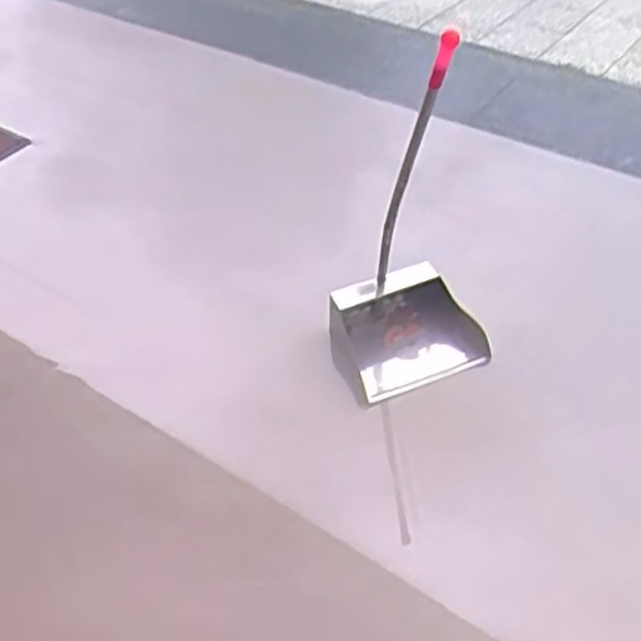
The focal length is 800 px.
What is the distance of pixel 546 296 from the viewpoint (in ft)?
6.650

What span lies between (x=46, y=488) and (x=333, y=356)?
0.668 metres

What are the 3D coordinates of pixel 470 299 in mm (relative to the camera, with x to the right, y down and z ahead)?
(374, -51, 1995)

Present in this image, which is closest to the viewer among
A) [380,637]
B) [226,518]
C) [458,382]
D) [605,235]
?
[380,637]

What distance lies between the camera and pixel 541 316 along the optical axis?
6.560 feet

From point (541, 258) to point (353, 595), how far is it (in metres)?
1.096

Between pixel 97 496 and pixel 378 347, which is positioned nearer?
pixel 97 496

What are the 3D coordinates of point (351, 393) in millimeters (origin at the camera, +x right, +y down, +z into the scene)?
(66, 157, 1716)

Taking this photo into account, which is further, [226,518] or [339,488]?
[339,488]

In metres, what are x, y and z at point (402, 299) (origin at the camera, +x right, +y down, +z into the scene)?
(0.174, -0.044, 1.699)

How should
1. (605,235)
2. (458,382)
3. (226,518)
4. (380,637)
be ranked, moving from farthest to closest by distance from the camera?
(605,235), (458,382), (226,518), (380,637)

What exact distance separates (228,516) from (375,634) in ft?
1.020

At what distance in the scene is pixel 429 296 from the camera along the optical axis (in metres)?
1.697

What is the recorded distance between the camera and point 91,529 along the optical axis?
4.328ft

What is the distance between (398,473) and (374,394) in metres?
0.183

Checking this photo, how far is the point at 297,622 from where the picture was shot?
1.245 metres

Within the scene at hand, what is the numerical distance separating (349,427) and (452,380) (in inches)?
9.09

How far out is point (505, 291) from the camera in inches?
79.63

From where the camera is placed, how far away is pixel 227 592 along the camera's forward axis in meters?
1.279

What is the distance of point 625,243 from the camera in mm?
2074

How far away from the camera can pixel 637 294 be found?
2100 mm

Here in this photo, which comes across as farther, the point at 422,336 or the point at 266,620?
the point at 422,336

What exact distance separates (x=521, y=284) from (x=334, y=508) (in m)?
0.747
